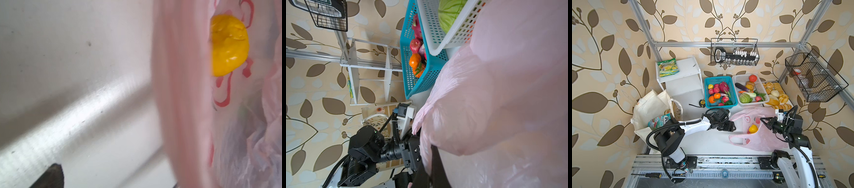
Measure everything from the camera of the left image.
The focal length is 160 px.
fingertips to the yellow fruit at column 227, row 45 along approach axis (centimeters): 11.2
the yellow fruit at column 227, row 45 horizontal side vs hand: right
